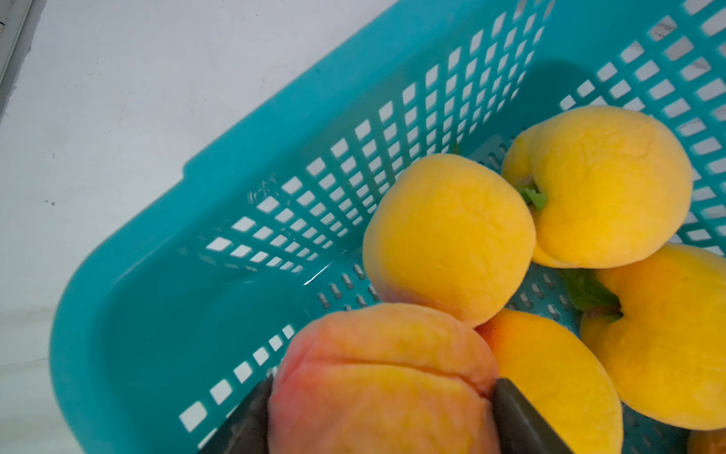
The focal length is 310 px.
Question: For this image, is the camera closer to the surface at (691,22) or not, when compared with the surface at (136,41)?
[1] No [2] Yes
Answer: 2

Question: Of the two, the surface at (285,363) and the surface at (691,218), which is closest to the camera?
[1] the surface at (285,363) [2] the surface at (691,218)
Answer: 1

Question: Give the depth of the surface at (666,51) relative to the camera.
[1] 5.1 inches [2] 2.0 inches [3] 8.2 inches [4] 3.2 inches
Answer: 1

